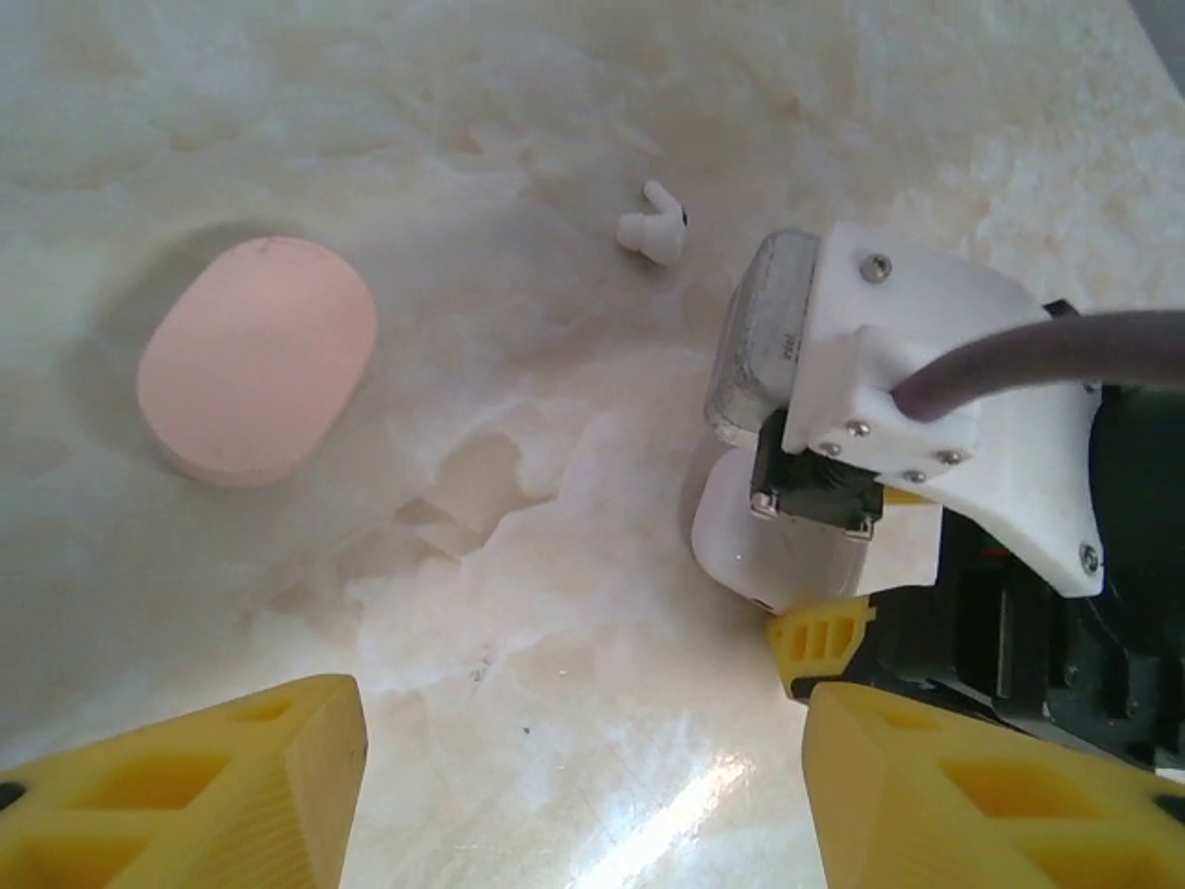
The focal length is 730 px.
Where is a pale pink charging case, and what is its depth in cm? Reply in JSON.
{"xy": [252, 365], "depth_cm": 15.9}
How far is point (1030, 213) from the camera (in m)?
0.367
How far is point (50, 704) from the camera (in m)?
0.148
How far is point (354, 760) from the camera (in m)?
0.094
